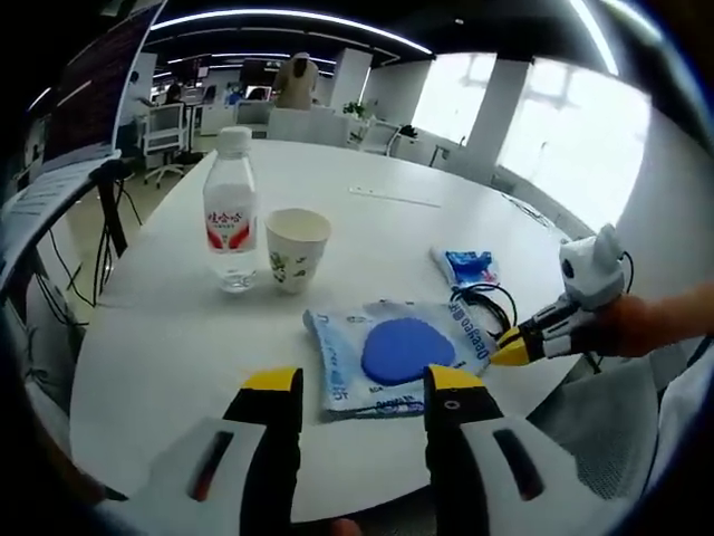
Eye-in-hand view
please estimate depth for the blue tissue pack at 469,268 15.5 inches
The thin pale strip at 395,200 — depth? 24.1 inches
Please, the length of the paper cup at 291,247? 3.9 inches
